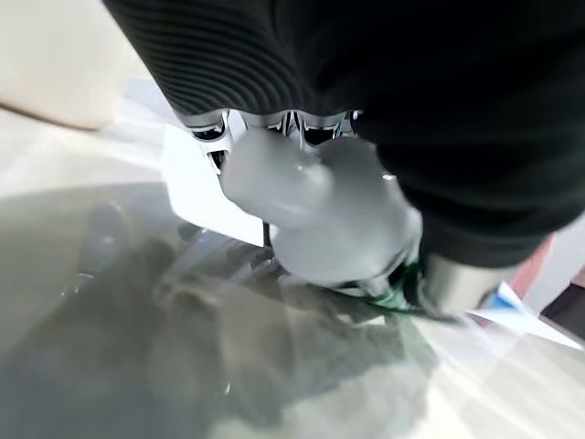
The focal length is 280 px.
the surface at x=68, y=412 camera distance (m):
0.099
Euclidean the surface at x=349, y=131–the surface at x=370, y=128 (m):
0.073
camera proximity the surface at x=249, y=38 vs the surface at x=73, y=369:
surface at x=249, y=38
